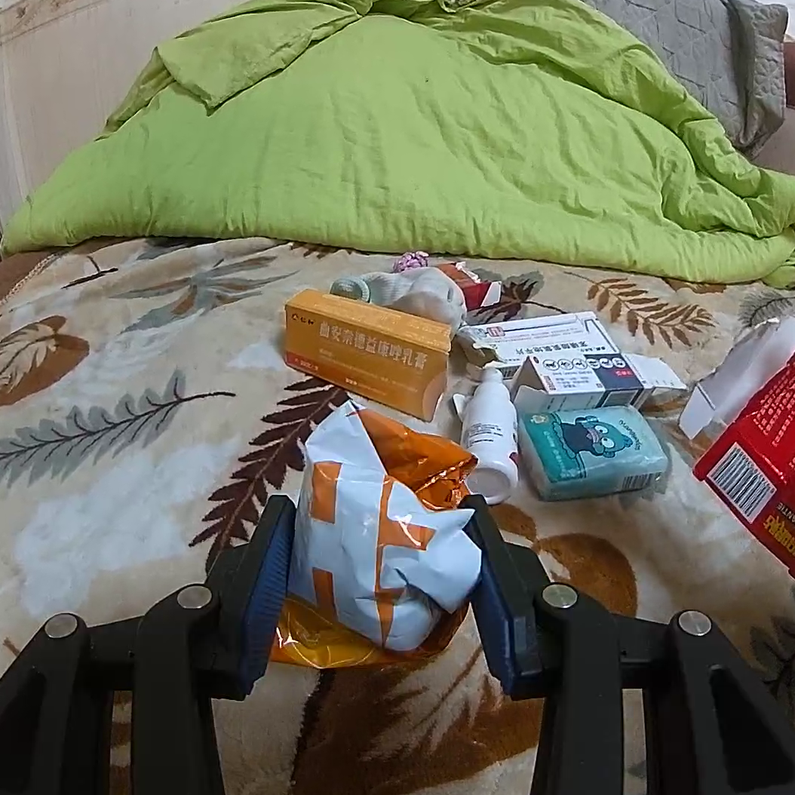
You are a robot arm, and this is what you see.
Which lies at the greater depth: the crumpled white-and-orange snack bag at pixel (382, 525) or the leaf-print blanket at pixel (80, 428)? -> That would be the leaf-print blanket.
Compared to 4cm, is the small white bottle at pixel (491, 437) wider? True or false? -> False.
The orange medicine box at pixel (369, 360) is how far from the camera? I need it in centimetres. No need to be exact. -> Looks like 27cm.
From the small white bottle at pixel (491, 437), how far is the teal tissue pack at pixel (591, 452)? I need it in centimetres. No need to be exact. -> My estimate is 6cm.
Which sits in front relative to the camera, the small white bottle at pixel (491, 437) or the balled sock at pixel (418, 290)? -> The small white bottle is nearer.
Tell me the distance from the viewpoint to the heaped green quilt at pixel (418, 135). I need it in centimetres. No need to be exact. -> 51cm, roughly.
